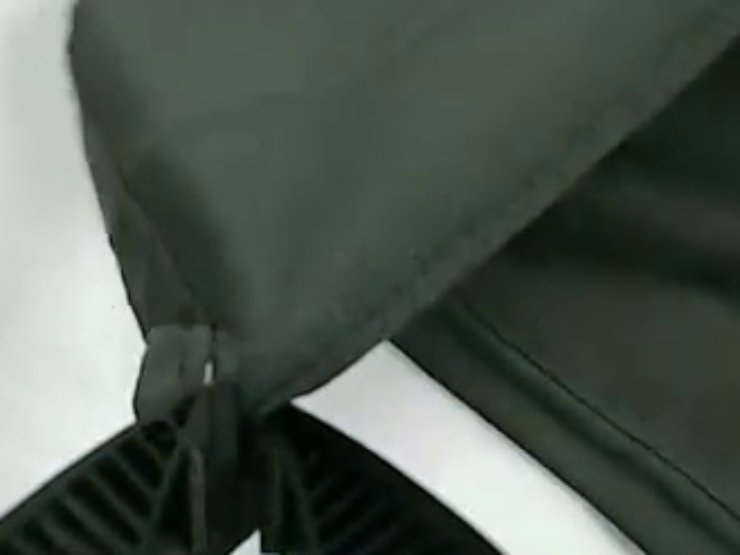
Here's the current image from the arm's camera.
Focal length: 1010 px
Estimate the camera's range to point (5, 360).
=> 22.8 cm.
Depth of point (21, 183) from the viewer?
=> Its depth is about 21.4 cm.
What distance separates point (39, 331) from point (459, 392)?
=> That's roughly 9.5 cm.
